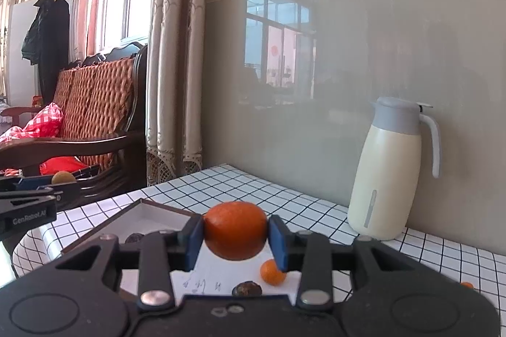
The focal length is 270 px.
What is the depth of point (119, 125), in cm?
96.5
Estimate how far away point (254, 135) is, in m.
0.792
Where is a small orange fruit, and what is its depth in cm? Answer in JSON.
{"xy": [236, 226], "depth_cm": 12.6}
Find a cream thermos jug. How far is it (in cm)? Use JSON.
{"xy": [387, 172], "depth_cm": 44.4}
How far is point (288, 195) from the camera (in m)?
0.671
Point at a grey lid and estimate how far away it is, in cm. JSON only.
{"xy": [395, 115], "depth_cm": 42.6}
